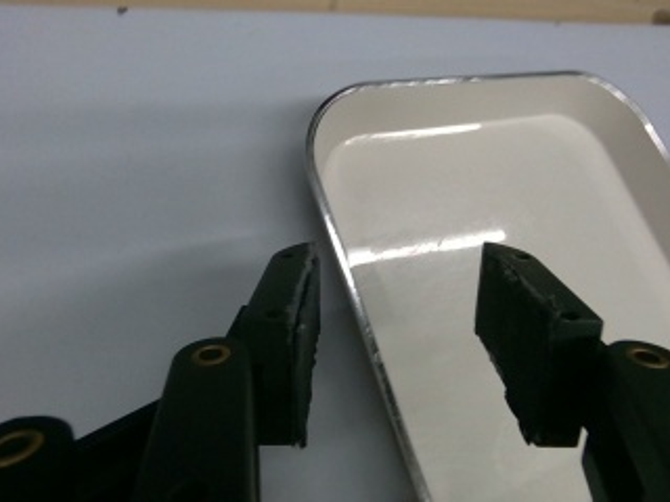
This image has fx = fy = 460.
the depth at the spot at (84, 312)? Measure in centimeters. 12.0 centimeters, roughly.
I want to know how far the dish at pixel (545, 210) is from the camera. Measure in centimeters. I'd say 17.5 centimeters.
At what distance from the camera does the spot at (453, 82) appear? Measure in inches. The depth is 6.5 inches.
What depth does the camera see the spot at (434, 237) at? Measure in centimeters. Estimated at 15.7 centimeters.
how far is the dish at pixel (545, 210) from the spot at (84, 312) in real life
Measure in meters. About 0.161 meters.
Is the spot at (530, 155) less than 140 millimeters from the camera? no
